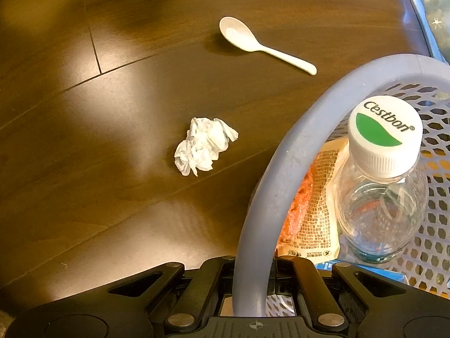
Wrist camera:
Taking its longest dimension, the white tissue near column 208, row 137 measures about 6.3 centimeters.
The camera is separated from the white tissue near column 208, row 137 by 23.8 centimeters.
